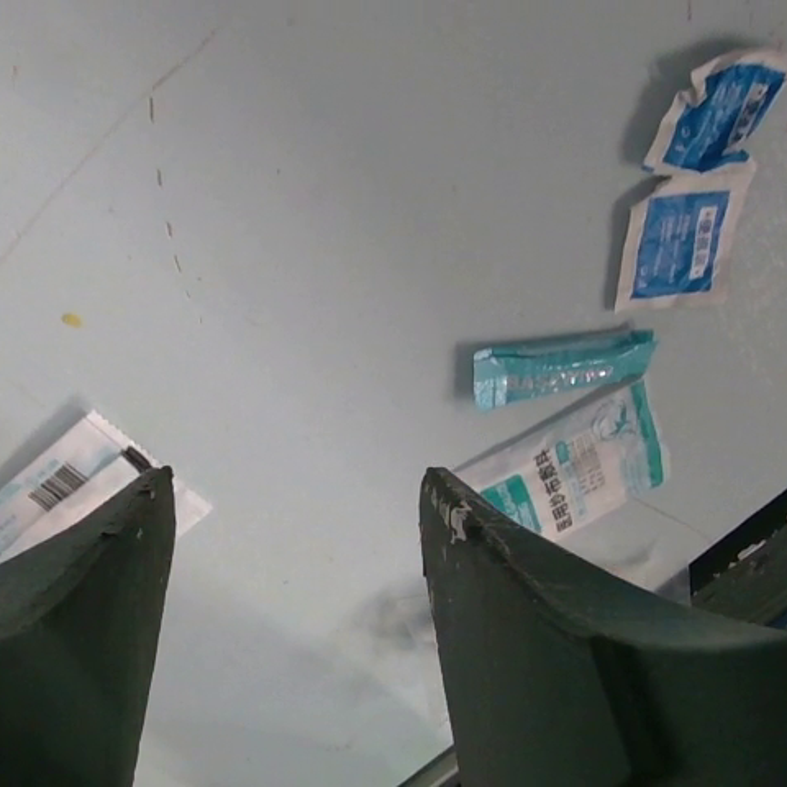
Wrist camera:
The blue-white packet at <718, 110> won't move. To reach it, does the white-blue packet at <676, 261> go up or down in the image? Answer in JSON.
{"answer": "up"}
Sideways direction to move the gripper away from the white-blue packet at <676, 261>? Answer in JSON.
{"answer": "left"}
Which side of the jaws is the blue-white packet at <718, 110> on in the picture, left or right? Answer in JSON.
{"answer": "right"}
